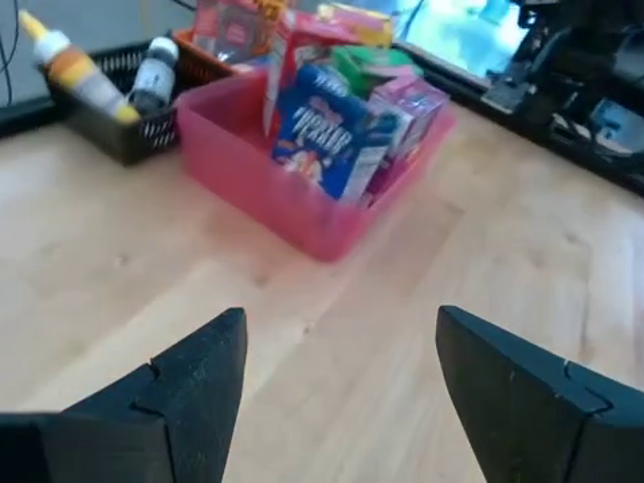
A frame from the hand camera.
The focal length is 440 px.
Query: How far left/right, up/down and in/out from the fingertips is the red carton at (305,38), in m?
Result: left: 0.006, then up: 0.098, then forward: 0.327
